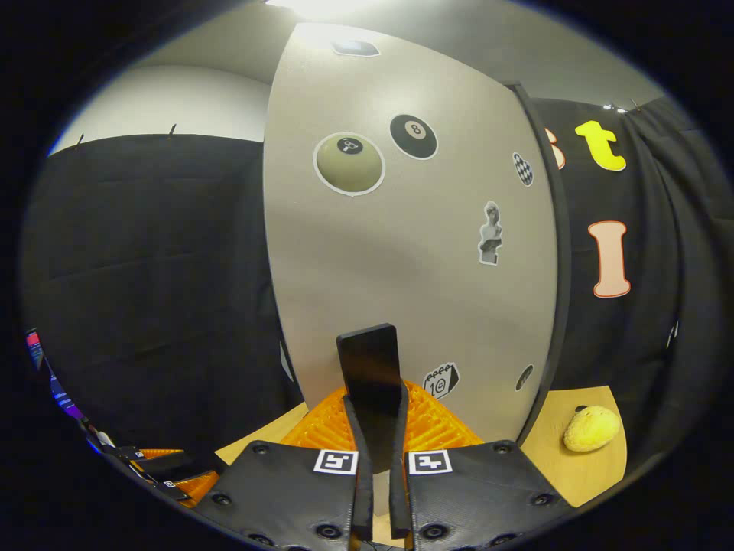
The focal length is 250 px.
Question: Does the gap between the lens and the door handle at (368,367) exceed 2.1 inches?
Answer: Yes

Question: Who's closer to the camera, the point at (471,449) or the point at (281,156)? Answer in a sentence.
Answer: Weighing the point at (471,449) against the point at (281,156) for camera distance, the nearer is the point at (471,449).

Question: Looking at this photo, is the point at (582,260) or the point at (357,379) farther from where the picture was taken? Answer in a sentence.
Answer: Ranking the point at (582,260) and the point at (357,379) by depth, the farther comes out as the point at (582,260).

Question: From where this photo was taken, how far away is the point at (344,212) in inches? A rough figure will do. Answer in a sentence.
Answer: The distance between the lens and the point at (344,212) is 5 inches.

